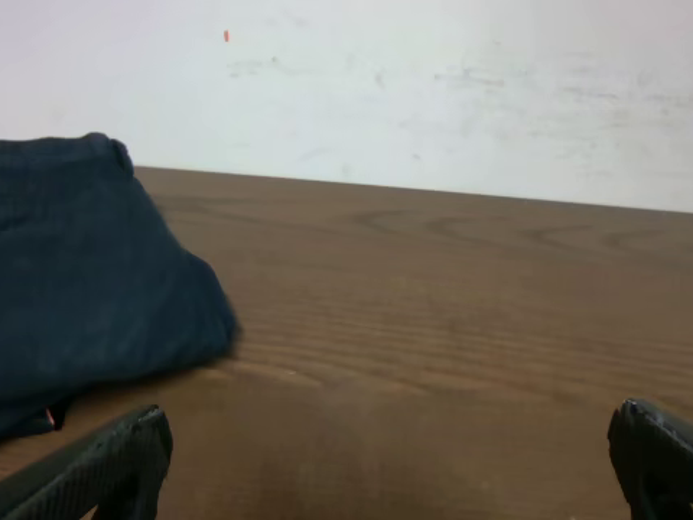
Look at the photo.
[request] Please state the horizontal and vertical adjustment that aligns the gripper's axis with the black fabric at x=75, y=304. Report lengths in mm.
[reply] It's 175 millimetres left and 63 millimetres down.
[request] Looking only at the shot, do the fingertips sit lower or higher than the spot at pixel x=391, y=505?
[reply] The fingertips are higher in the shot.
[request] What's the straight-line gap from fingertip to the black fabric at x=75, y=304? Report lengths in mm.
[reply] Estimated at 239 millimetres.
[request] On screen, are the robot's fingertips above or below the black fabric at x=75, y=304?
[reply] In the picture, the robot's fingertips are below the black fabric at x=75, y=304.
